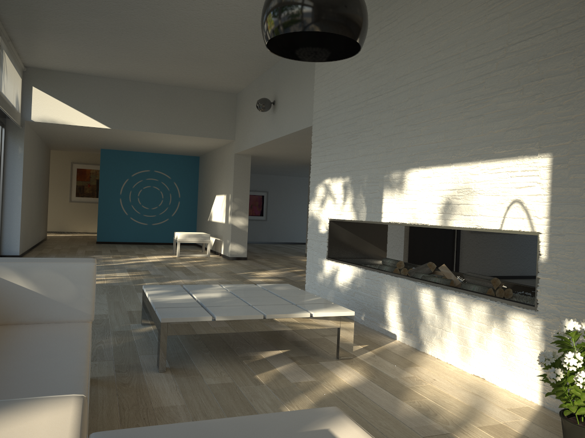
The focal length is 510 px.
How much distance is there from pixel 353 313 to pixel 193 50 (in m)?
4.86

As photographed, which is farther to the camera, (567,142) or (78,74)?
(78,74)

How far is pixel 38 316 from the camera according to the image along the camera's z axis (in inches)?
90.8

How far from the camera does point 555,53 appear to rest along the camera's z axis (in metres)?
2.58

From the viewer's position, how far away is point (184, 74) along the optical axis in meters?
8.10

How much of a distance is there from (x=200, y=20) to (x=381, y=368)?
4384mm

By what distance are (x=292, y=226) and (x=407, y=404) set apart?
12065 mm

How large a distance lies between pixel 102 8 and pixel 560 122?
4.83m

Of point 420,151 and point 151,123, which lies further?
point 151,123

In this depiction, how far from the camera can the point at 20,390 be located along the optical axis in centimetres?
149

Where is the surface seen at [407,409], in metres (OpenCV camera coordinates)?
(0.56, 0.96, 2.46)

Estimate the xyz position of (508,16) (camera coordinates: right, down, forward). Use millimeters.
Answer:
(1233, -1121, 2890)

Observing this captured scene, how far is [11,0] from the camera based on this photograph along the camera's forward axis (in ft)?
17.6

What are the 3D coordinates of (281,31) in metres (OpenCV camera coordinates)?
(-0.03, -0.44, 1.24)

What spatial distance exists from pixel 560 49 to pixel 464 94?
28.2 inches

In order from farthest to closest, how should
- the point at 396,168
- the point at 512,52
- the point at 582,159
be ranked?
the point at 396,168
the point at 512,52
the point at 582,159

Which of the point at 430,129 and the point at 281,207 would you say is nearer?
the point at 430,129

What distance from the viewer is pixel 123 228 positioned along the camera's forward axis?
11868mm

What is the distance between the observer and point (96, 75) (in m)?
8.38

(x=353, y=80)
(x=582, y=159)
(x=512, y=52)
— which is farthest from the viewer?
(x=353, y=80)

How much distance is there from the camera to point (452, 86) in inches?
131

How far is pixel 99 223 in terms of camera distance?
1168cm

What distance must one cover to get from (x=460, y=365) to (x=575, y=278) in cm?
102
